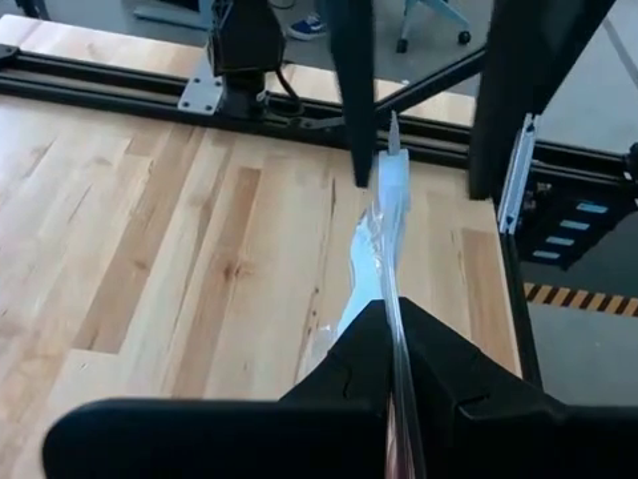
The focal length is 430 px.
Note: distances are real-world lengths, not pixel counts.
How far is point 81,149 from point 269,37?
0.899ft

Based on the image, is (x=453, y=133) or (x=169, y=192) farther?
(x=453, y=133)

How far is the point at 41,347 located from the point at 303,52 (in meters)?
2.025

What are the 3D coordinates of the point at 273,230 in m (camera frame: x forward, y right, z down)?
(0.514, -0.053, -0.010)

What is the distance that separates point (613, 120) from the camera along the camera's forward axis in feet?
6.726

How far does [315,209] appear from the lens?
1.770 feet

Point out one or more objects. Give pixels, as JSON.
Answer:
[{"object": "clear plastic bag", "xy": [374, 253]}]

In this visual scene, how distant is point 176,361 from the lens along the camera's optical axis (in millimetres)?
416

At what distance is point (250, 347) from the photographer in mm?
431

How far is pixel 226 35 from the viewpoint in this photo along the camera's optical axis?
49.4cm

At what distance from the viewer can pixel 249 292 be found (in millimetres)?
466

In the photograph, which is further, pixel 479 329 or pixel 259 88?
pixel 259 88

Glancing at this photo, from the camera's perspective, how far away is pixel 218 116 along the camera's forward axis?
23.16 inches

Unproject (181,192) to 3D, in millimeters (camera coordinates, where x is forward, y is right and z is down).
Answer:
(533, -166, -57)

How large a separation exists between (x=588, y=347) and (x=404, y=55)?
5.263 ft

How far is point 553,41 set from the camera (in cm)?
9.4

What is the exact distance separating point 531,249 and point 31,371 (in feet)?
2.299

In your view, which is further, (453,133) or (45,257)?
(453,133)
